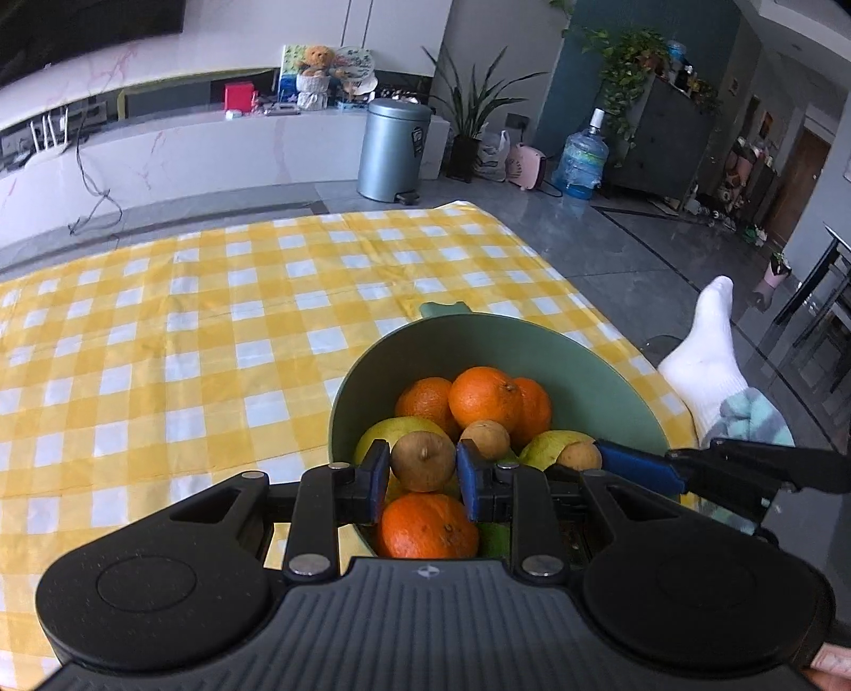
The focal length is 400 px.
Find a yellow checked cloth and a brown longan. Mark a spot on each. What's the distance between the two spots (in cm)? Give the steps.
Yellow checked cloth: pixel (186, 330), depth ~ 29.5 cm
Brown longan: pixel (424, 460), depth ~ 14.7 cm
Gap across the image ~ 21.3 cm
Depth gap = 29.5 - 14.7 = 14.8 cm
Straight-line distance = sqrt(gap across the image**2 + depth gap**2) = sqrt(21.3**2 + 14.8**2) = 25.9 cm
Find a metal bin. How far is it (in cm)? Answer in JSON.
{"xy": [394, 149], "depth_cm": 133.5}
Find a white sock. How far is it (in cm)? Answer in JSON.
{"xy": [702, 351], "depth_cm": 36.3}
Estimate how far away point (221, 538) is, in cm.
6.1
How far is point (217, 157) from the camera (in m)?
1.23
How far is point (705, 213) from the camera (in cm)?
303.7
